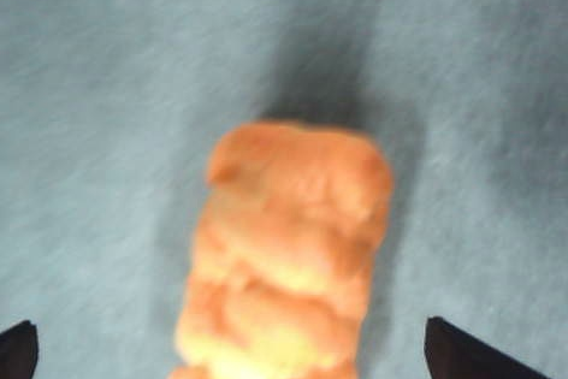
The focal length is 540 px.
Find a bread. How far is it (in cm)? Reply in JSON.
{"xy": [276, 305], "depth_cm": 15.6}
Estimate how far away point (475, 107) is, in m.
0.173
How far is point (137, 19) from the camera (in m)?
0.203
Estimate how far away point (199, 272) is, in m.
0.172
